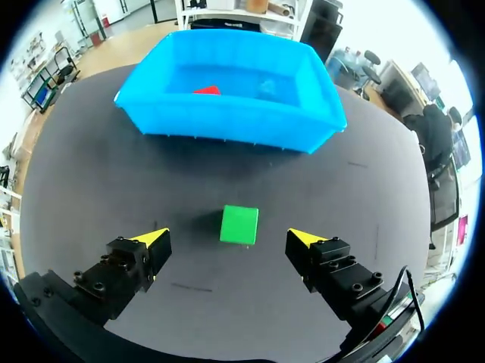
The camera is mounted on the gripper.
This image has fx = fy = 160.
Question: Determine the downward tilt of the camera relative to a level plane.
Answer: 73°

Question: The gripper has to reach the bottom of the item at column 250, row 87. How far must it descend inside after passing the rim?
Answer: 6.9 cm

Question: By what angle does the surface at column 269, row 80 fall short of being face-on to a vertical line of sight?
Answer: 1°

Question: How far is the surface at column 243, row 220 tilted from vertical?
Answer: 89°

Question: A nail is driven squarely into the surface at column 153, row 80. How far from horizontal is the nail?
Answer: 2°

